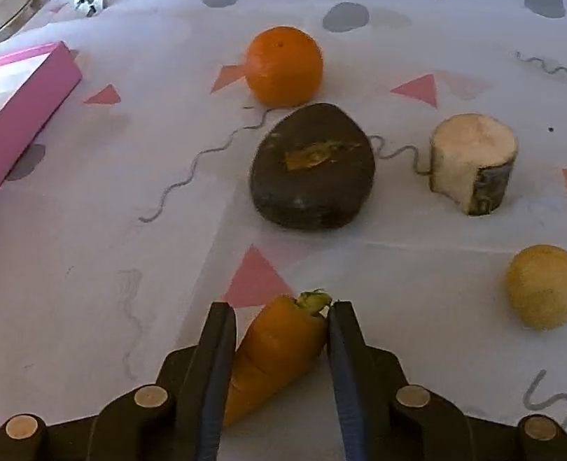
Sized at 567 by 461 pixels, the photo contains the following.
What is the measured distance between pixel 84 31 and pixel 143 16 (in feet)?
0.174

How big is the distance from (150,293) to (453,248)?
4.30 inches

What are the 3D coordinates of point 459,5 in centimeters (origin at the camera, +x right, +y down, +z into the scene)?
(11.4, -14.3, 23.2)

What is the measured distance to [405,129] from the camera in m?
0.183

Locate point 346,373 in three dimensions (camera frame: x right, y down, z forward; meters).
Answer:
(0.014, 0.032, 0.091)

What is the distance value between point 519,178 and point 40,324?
0.655 feet

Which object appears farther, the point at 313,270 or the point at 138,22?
the point at 138,22

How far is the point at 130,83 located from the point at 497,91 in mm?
209

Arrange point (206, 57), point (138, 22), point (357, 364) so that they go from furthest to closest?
1. point (138, 22)
2. point (206, 57)
3. point (357, 364)

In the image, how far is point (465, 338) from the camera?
0.401ft

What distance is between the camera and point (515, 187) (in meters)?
0.152

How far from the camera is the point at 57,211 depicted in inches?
7.27

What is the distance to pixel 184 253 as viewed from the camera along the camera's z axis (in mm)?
159

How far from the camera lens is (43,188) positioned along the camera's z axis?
19.7cm

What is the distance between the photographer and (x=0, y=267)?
0.557ft

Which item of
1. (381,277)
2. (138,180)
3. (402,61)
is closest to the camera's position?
(381,277)

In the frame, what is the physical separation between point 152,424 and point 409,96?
0.595 ft

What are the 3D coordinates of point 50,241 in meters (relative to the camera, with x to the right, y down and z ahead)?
(-0.104, 0.007, 0.174)

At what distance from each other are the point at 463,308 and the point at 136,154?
16.0cm

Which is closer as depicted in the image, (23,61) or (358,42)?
(358,42)

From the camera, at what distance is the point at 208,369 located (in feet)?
0.294

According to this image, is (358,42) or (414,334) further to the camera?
(358,42)

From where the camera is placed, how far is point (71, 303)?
153 mm
